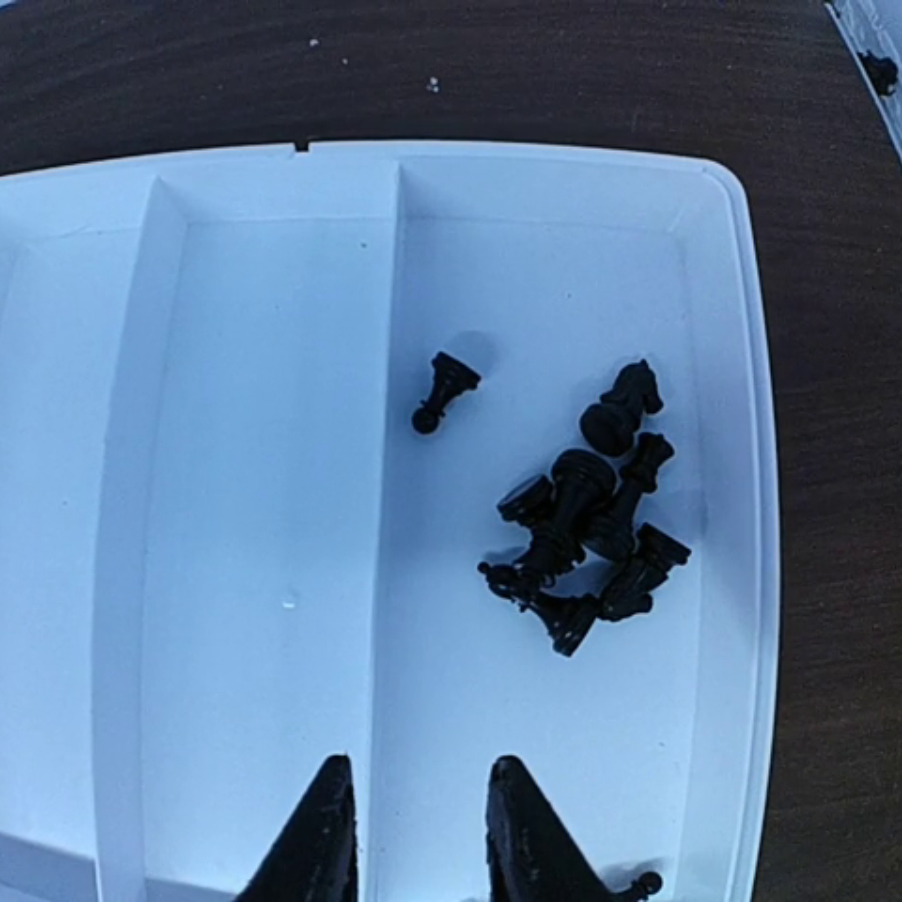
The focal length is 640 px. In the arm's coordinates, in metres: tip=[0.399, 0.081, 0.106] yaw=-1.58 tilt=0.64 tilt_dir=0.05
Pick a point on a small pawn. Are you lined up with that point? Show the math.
Small pawn: pixel (609, 530)
Where the gripper would land if lowered straight down: (435, 696)
Error right in the image ≈ 0.051 m
Error up in the image ≈ 0.047 m
Image right, in the arm's axes = (cos(yaw), sin(yaw)) = (cos(-1.58), sin(-1.58)) = (-0.009, -1.000)
Image up, in the arm's axes = (-sin(yaw), cos(yaw)) = (1.000, -0.009)
Move = error right × image right + error up × image up = 0.051 × (-0.009, -1.000) + 0.047 × (1.000, -0.009) = (0.047, -0.051) m
New position = tip + move = (0.399, 0.081) + (0.047, -0.051) = (0.446, 0.030) m
Length of the move = √(0.047² + (-0.051)²) = 0.069 m
Lined up (within 0.02 m)? 0.069 ≥ 0.02, so no
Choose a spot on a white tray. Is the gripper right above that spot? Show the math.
White tray: pixel (183, 555)
Where the gripper would land if lowered straight down: (435, 696)
Error right in the image ≈ -0.078 m
Error up in the image ≈ 0.043 m
Image right, in the arm's axes = (cos(yaw), sin(yaw)) = (cos(-1.58), sin(-1.58)) = (-0.009, -1.000)
Image up, in the arm's axes = (-sin(yaw), cos(yaw)) = (1.000, -0.009)
Move = error right × image right + error up × image up = -0.078 × (-0.009, -1.000) + 0.043 × (1.000, -0.009) = (0.044, 0.078) m
New position = tip + move = (0.399, 0.081) + (0.044, 0.078) = (0.443, 0.159) m
Length of the move = √(0.044² + 0.078²) = 0.090 m
Lined up (within 0.02 m)? 0.090 ≥ 0.02, so no
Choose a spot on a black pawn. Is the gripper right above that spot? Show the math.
Black pawn: pixel (453, 376)
Where the gripper would land if lowered straight down: (435, 696)
Error right in the image ≈ 0.008 m
Error up in the image ≈ 0.095 m
Image right, in the arm's axes = (cos(yaw), sin(yaw)) = (cos(-1.58), sin(-1.58)) = (-0.009, -1.000)
Image up, in the arm's axes = (-sin(yaw), cos(yaw)) = (1.000, -0.009)
Move = error right × image right + error up × image up = 0.008 × (-0.009, -1.000) + 0.095 × (1.000, -0.009) = (0.095, -0.009) m
New position = tip + move = (0.399, 0.081) + (0.095, -0.009) = (0.494, 0.072) m
Length of the move = √(0.095² + (-0.009)²) = 0.095 m
Lined up (within 0.02 m)? 0.095 ≥ 0.02, so no
